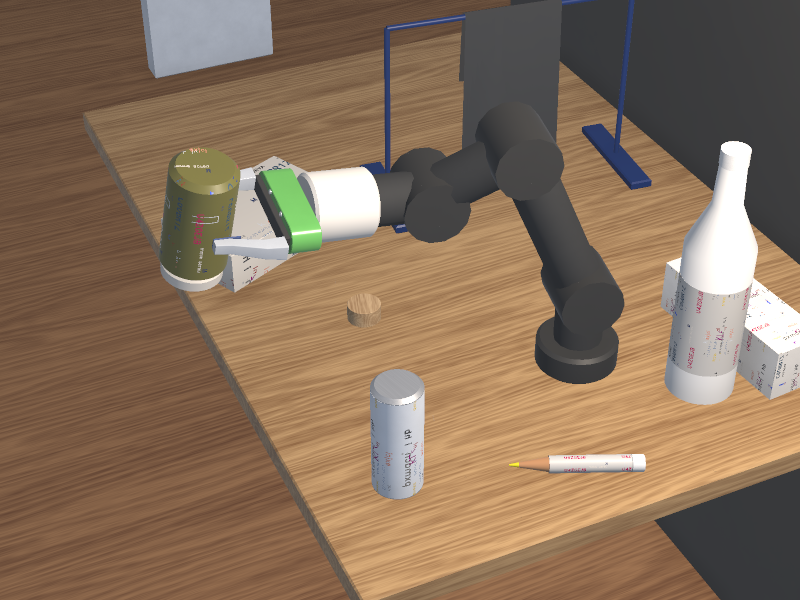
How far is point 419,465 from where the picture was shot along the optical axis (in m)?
1.436

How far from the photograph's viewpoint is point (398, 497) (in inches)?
56.94

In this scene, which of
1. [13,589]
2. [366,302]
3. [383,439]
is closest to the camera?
[383,439]

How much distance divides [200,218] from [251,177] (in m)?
0.113

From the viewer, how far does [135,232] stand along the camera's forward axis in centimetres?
297.5

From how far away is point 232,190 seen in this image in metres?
1.357

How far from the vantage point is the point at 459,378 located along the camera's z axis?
5.268 ft

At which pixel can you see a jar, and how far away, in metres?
(197, 217), 1.360 metres

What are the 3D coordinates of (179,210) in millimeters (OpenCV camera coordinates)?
(-209, -85, 1361)

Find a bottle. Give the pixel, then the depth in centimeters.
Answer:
[713, 289], 147.7 centimeters

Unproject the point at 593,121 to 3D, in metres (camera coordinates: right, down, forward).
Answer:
(0.278, -0.256, 2.064)

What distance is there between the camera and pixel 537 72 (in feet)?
6.043

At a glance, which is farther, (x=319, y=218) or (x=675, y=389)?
(x=675, y=389)

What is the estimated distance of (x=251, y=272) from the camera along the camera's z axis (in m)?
1.743

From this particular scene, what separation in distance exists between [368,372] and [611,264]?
0.363 m

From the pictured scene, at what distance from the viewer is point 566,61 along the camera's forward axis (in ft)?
7.196

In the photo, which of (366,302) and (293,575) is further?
(293,575)

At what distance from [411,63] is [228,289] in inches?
24.62

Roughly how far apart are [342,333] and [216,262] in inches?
11.52
